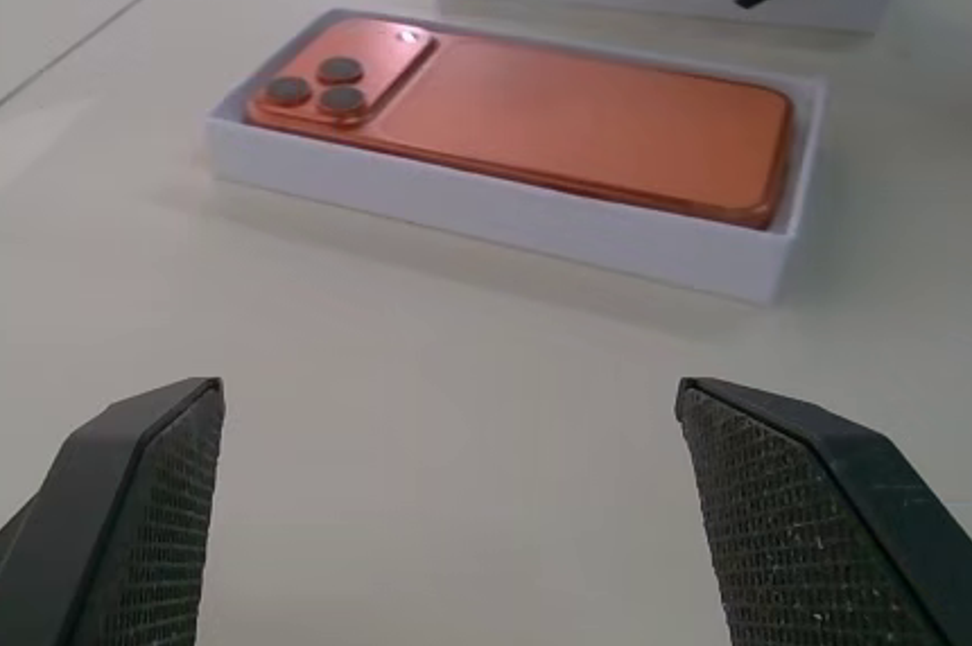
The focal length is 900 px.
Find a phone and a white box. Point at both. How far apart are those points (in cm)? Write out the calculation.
Phone: pixel (487, 105), depth ~ 27.7 cm
White box: pixel (688, 251), depth ~ 23.8 cm
Difference across the image ~ 6.9 cm
Depth difference = 27.7 - 23.8 = 3.9 cm
Total distance = sqrt(difference across the image**2 + depth difference**2) = sqrt(6.9**2 + 3.9**2) = 7.9 cm
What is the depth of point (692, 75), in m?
0.285
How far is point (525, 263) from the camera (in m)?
0.260
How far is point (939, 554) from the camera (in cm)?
6.4
